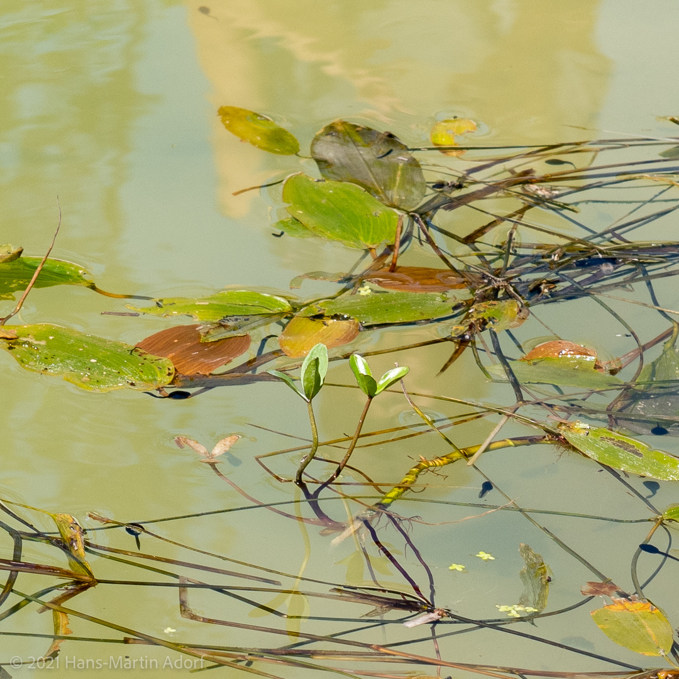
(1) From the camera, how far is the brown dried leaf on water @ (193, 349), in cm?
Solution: 51.2 cm.
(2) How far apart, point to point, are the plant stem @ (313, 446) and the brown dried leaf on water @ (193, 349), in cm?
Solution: 10.6 cm.
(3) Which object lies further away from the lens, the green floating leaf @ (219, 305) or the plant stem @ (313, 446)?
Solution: The green floating leaf.
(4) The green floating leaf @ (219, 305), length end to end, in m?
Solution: 0.087 m.
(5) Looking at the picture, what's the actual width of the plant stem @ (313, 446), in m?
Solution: 0.003 m.
